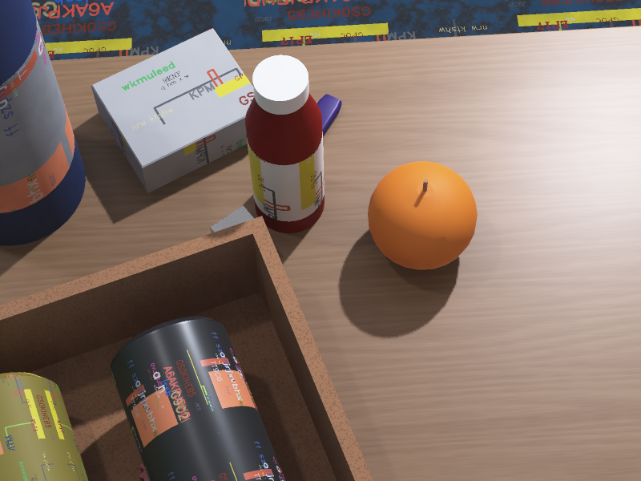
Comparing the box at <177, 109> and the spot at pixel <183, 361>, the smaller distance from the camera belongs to the spot at pixel <183, 361>.
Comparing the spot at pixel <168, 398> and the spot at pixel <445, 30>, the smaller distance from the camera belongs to the spot at pixel <168, 398>.
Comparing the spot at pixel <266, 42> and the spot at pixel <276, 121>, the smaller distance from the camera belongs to the spot at pixel <276, 121>.
